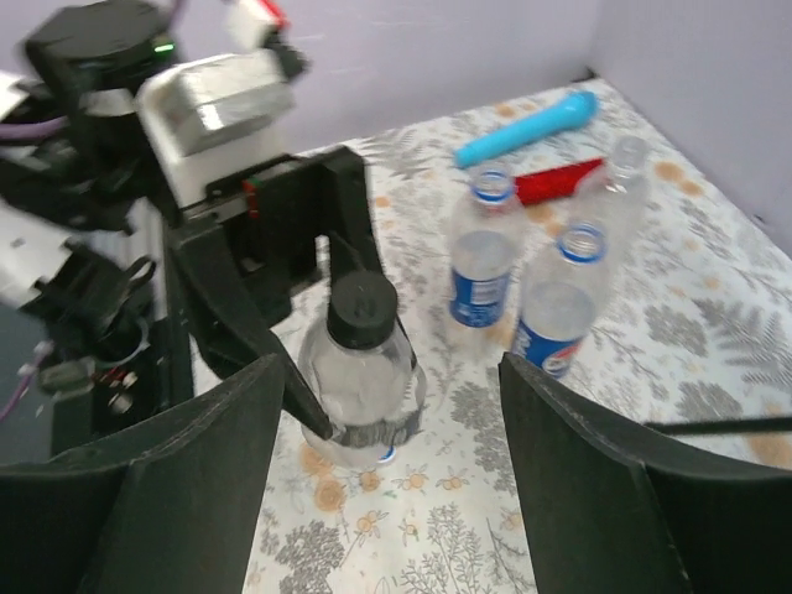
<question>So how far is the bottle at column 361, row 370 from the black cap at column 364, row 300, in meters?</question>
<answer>Roughly 0.03 meters in a straight line.</answer>
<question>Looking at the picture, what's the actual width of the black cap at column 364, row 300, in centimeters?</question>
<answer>3 centimeters or so.</answer>
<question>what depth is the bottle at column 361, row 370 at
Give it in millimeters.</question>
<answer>The camera is 215 millimeters from the bottle at column 361, row 370.</answer>
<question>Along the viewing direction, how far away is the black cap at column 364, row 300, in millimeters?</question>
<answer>Approximately 200 millimeters.</answer>
